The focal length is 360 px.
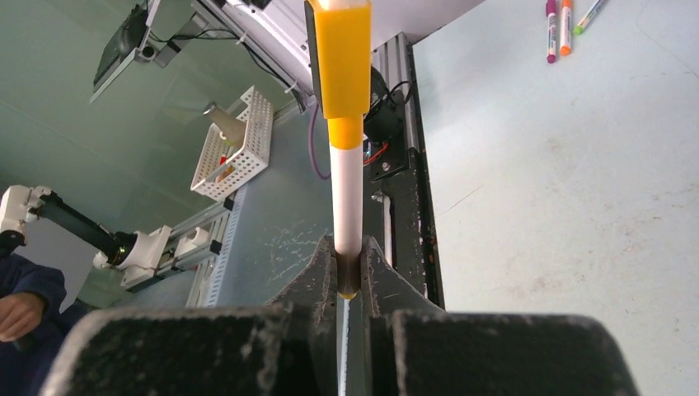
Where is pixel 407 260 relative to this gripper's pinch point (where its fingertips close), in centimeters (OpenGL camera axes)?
(7.5, -6.5, -32.9)

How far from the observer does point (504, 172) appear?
455 mm

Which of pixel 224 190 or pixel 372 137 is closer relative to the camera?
pixel 372 137

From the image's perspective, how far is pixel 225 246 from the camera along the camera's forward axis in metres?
0.814

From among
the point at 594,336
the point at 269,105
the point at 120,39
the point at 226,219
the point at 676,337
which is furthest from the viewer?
the point at 269,105

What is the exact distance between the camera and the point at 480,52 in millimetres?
605

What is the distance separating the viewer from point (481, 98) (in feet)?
1.792

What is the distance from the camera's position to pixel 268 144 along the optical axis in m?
0.923

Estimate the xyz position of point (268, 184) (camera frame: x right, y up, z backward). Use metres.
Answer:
(-0.199, 0.033, -0.840)

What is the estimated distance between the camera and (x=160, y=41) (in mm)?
841

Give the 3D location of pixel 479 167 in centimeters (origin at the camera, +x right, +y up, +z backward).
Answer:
(17.3, 4.2, -48.5)

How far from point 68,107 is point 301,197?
1175 millimetres

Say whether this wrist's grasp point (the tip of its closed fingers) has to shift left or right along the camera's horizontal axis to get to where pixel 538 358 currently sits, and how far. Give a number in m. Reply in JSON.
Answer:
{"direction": "right", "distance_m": 0.018}

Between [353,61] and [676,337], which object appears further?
[676,337]

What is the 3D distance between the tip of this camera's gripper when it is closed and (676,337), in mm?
302

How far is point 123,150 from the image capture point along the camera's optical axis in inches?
57.79

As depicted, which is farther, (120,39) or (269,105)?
(269,105)

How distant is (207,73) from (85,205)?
2.963 feet

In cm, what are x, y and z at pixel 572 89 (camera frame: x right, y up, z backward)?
(28.3, 14.0, -45.3)

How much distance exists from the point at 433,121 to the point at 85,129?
142.7 cm

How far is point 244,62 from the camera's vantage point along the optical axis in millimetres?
1287

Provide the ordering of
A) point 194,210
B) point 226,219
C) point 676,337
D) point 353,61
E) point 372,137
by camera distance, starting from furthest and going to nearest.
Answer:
point 194,210 > point 226,219 > point 372,137 > point 676,337 > point 353,61

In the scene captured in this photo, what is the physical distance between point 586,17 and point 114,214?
191.3cm

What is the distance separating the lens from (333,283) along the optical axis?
9.6 cm

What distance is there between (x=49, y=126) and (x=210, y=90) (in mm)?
633

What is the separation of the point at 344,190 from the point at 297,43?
49.0 cm

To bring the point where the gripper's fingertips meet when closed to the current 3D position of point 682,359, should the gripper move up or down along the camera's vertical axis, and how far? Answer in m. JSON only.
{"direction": "down", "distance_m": 0.106}
